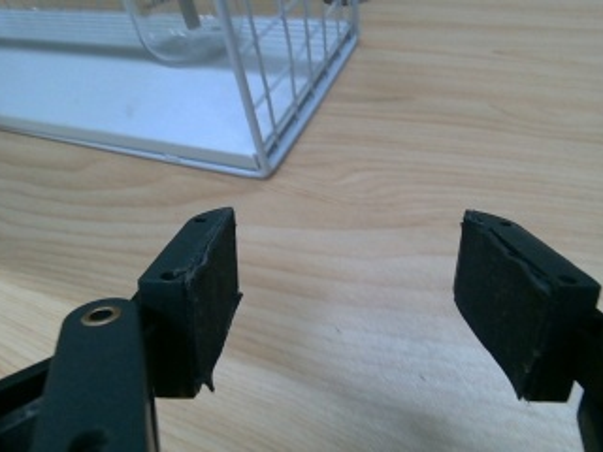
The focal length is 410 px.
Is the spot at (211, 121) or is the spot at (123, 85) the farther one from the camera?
Farther: the spot at (123, 85)

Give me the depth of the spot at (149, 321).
Estimated at 0.072 m.

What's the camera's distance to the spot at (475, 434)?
Approximately 0.124 m.

